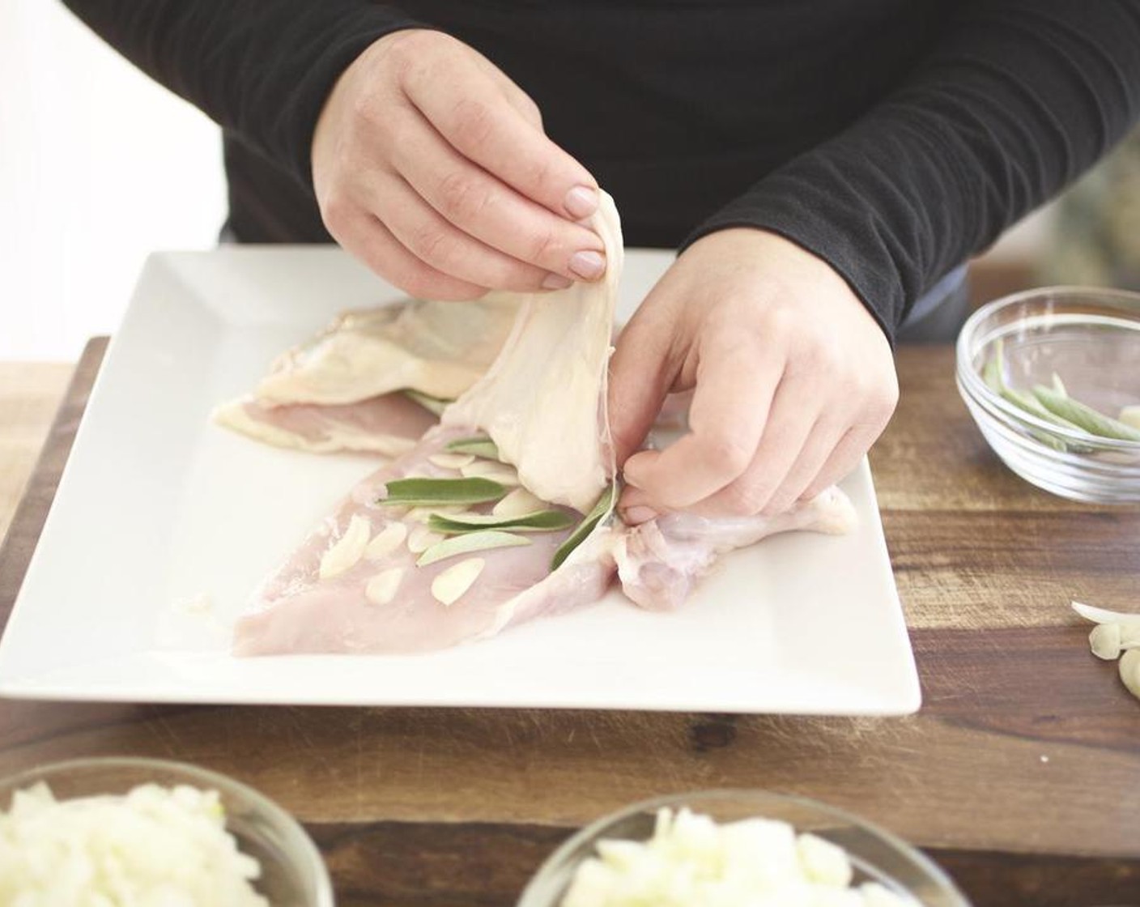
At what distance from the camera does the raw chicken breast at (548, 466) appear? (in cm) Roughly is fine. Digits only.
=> 82
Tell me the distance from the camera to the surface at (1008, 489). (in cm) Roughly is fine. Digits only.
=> 88
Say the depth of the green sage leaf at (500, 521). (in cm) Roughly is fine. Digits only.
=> 82
